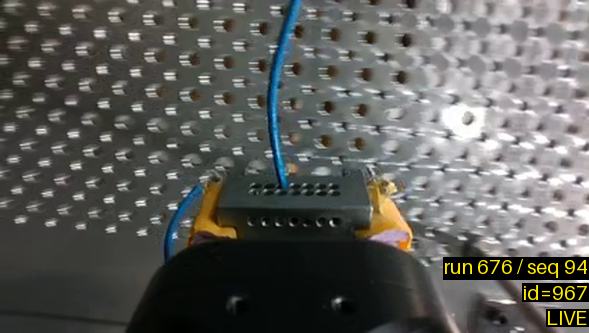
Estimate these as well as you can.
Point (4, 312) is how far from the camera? 28.8 centimetres
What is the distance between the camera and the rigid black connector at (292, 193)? 12.4 centimetres
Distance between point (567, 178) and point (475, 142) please 6.2 centimetres
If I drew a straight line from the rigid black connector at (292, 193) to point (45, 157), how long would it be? 20.7 centimetres
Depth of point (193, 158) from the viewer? 25.7 centimetres
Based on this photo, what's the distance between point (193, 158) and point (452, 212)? 16.3 centimetres
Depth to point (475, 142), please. 24.5 centimetres
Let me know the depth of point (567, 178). 25.2 centimetres
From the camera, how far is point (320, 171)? 25.5 centimetres
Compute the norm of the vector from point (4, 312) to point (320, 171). 23.9 centimetres
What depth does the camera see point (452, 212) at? 25.9 centimetres
